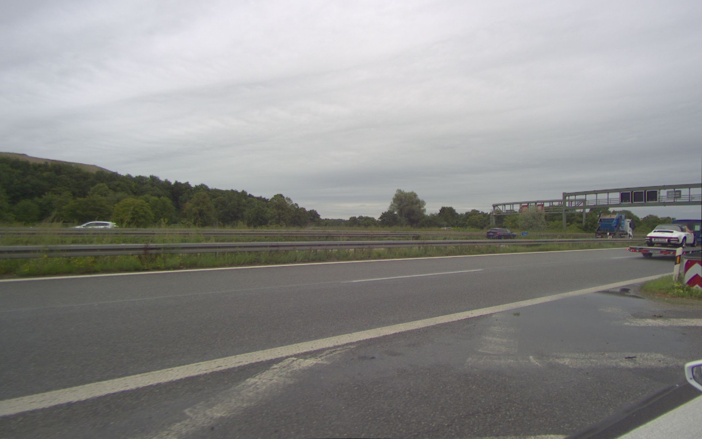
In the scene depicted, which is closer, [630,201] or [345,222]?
[345,222]

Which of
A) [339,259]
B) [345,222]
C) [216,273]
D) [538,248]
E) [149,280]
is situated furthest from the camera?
[345,222]

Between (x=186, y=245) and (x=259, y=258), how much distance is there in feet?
8.03

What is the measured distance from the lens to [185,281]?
27.9 ft

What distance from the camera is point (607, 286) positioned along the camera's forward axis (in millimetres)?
9396

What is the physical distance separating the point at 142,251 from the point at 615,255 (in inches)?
887

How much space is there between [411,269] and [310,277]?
3.57 metres

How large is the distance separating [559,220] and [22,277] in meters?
79.8

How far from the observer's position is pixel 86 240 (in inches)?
398

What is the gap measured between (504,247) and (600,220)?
111 feet

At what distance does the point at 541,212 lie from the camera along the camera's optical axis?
2337 inches

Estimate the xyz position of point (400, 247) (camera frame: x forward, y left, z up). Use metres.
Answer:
(17.19, -2.22, -1.15)

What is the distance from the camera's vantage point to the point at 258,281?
878 cm

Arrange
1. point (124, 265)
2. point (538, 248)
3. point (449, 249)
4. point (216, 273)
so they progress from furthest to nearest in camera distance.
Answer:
point (538, 248), point (449, 249), point (124, 265), point (216, 273)

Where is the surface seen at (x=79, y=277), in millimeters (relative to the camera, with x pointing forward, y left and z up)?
(8511, 6471, -1259)

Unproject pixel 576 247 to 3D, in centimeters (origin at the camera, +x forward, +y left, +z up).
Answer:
(2586, -1599, -176)

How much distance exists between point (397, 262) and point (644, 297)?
23.9 feet

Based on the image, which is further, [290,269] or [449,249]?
[449,249]

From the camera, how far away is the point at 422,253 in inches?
687

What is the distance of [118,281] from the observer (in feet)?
27.0

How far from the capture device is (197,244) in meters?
11.9

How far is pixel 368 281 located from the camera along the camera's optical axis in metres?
9.22

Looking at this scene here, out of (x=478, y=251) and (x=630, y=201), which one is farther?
(x=630, y=201)
